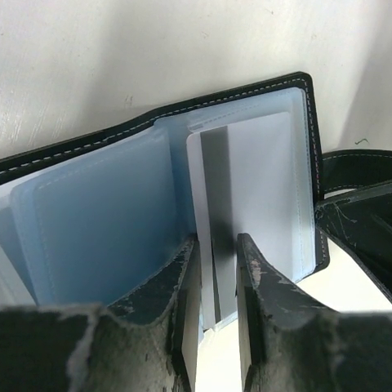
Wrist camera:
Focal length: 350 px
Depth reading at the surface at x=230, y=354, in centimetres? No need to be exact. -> 18 cm
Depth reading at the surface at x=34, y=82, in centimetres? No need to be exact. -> 12 cm
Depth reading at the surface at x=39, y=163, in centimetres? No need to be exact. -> 12 cm
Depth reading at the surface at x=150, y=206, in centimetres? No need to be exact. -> 13 cm
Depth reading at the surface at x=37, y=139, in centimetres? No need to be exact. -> 12 cm
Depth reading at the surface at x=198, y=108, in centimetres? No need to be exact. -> 14 cm
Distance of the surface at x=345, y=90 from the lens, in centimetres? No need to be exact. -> 17 cm
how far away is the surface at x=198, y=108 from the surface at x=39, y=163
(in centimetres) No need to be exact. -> 6 cm
